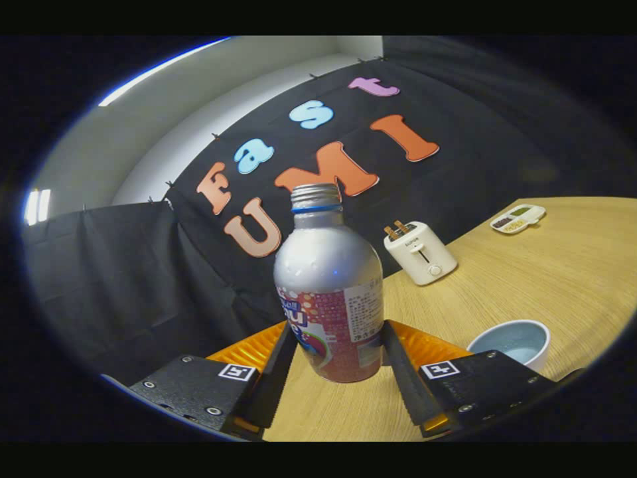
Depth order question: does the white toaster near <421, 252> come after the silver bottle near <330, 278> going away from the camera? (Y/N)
Y.
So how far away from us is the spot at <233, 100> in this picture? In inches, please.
It's roughly 43.4 in from the lens.
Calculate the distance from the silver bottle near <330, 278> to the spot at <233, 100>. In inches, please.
Best guess: 63.4 in.
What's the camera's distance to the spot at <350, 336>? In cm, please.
11.0 cm from the camera.
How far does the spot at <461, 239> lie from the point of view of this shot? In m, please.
Looks like 0.621 m.
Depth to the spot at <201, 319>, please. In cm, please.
The depth is 104.5 cm.
